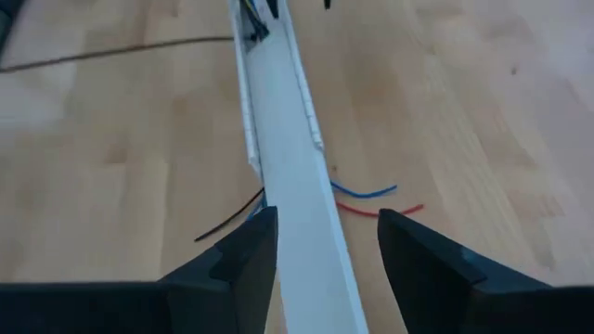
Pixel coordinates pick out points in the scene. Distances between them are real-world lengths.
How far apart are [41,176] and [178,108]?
0.481 feet

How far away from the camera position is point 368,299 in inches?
8.35

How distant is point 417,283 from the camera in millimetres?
77

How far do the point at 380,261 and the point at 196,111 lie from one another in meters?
0.224

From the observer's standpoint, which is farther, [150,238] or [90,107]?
[90,107]

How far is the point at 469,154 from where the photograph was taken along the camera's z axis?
0.827 feet

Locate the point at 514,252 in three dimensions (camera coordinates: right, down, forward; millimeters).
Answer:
(152, 60, 210)

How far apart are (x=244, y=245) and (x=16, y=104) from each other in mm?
431

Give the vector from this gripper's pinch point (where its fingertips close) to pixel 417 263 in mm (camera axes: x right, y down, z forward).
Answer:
(20, 6, -33)

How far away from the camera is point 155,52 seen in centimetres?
36.0

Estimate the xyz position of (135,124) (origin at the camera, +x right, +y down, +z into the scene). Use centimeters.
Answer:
(-16.9, -4.5, 31.1)

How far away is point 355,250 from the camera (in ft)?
0.754

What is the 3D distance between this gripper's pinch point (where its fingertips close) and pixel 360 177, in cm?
15.6

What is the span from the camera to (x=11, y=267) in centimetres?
24.8

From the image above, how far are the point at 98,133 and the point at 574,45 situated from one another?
1.581 ft

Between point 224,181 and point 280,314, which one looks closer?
point 280,314

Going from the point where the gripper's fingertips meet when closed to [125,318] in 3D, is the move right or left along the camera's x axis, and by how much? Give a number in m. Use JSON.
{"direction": "left", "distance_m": 0.032}

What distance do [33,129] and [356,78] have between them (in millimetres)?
354

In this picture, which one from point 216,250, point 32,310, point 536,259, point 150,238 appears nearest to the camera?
point 32,310

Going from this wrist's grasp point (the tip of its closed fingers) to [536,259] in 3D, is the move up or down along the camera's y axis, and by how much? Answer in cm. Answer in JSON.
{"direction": "down", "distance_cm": 4.4}

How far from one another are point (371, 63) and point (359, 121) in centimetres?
7.8

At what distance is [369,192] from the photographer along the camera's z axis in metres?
0.251

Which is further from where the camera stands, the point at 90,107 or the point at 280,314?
the point at 90,107

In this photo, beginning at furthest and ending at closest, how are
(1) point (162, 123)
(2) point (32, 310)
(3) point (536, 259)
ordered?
(1) point (162, 123) > (3) point (536, 259) > (2) point (32, 310)

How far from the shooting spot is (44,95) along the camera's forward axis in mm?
354

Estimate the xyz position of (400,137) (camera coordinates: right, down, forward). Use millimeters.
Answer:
(92, -27, 272)

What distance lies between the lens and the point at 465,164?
249mm
